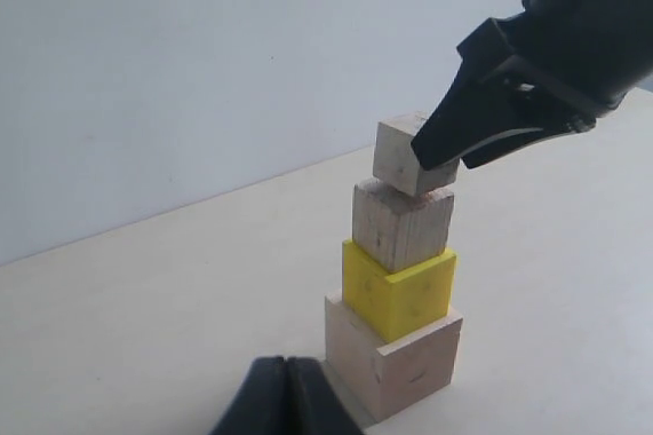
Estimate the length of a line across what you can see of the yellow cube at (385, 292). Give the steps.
Actual size ≈ 7.5 cm
Edges: (343, 289), (450, 298)
Size in pixels = √((450 - 343)² + (298 - 289)²) = 107 px
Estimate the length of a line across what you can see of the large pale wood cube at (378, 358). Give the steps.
Actual size ≈ 10.0 cm
Edges: (325, 351), (453, 370)
Size in pixels = √((453 - 325)² + (370 - 351)²) = 129 px
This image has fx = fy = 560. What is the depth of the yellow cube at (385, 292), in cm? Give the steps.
Depth = focal length × actual size / size in pixels = 560 × 7.5 / 107 = 39.3 cm
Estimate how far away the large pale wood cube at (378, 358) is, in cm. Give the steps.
Depth = focal length × actual size / size in pixels = 560 × 10.0 / 129 = 43.4 cm
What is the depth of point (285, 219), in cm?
64.6
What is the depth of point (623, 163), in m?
0.718
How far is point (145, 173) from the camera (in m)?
0.625
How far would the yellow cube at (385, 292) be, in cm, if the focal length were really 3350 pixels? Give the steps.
Depth = focal length × actual size / size in pixels = 3350 × 7.5 / 107 = 234.8 cm
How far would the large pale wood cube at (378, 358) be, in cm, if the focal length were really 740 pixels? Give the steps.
Depth = focal length × actual size / size in pixels = 740 × 10.0 / 129 = 57.4 cm
